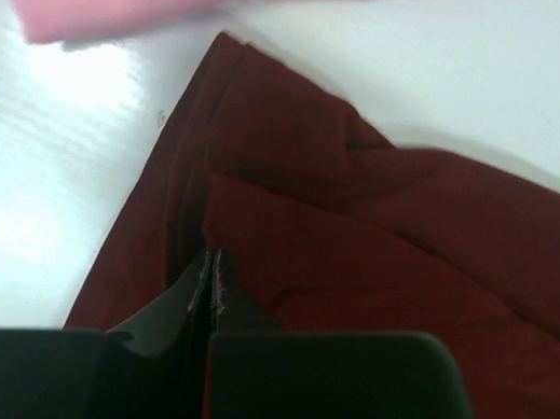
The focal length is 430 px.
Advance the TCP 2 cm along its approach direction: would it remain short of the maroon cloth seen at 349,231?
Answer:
yes
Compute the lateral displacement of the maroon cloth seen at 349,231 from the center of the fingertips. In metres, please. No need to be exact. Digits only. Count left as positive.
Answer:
-0.06
